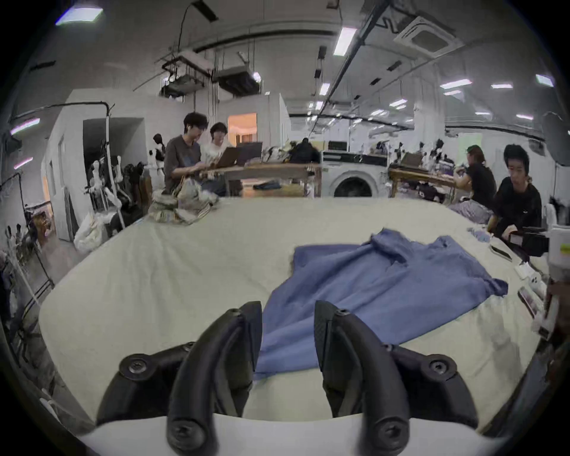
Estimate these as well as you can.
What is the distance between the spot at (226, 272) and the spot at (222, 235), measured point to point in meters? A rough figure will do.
0.20
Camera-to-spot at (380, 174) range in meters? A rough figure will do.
1.23
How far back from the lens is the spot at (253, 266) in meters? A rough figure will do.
0.39
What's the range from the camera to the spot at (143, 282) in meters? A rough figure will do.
0.31
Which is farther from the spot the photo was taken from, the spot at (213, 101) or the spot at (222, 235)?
spot at (213, 101)
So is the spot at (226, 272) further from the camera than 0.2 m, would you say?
Yes.
